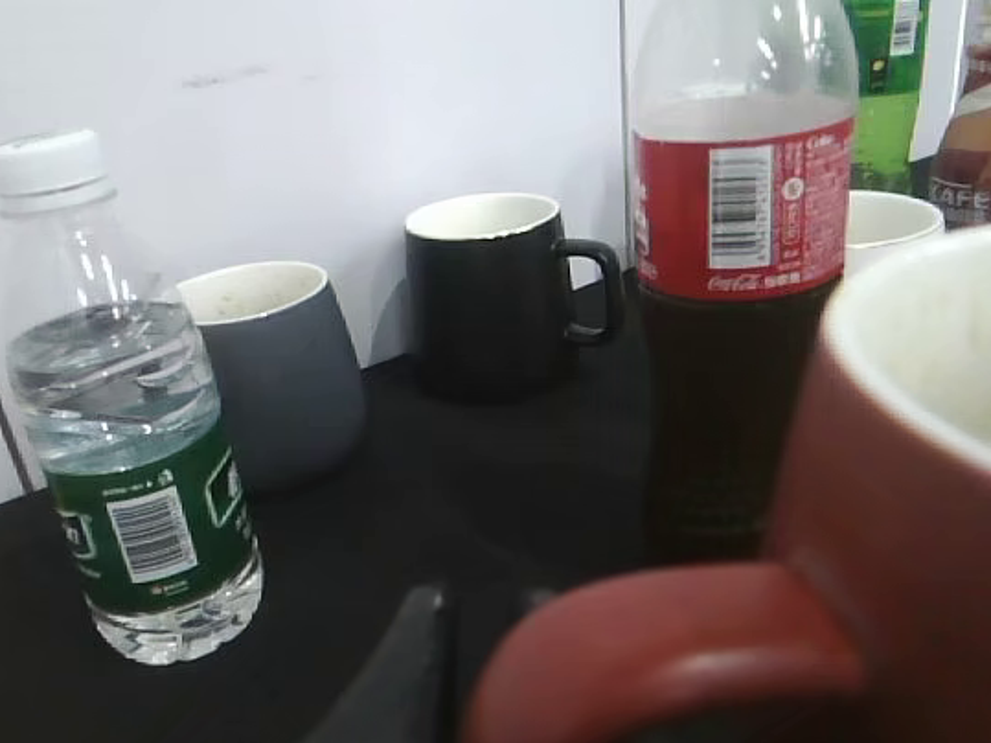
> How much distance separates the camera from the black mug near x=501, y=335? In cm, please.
Looks like 43.3 cm.
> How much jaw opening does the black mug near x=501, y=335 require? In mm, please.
It measures about 103 mm.
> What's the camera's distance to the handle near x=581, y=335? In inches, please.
That's 17.5 in.
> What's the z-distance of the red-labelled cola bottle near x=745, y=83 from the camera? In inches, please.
9.2 in from the camera.
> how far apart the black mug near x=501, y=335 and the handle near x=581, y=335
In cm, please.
Approximately 4.2 cm.
